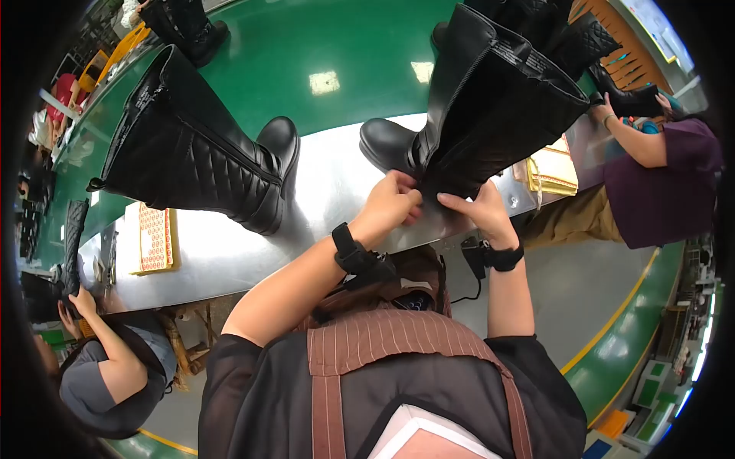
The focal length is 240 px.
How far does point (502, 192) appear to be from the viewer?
412mm

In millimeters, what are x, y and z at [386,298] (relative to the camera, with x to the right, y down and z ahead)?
(23, 126, 391)

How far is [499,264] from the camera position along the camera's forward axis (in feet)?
1.04

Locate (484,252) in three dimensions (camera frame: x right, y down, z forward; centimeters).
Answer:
(17.3, 4.2, 33.3)

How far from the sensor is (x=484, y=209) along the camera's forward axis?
30.1 cm

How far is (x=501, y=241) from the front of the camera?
0.30 meters

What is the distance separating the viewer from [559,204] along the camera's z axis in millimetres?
704

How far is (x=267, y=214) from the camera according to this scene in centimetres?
31.5

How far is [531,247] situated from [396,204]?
962 mm

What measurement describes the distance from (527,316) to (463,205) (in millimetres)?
223

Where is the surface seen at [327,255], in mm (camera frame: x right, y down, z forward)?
(-53, 35, 270)

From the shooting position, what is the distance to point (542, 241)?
33.17 inches

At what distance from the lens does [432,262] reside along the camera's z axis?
1.766 ft

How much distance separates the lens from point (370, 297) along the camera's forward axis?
38.9 cm
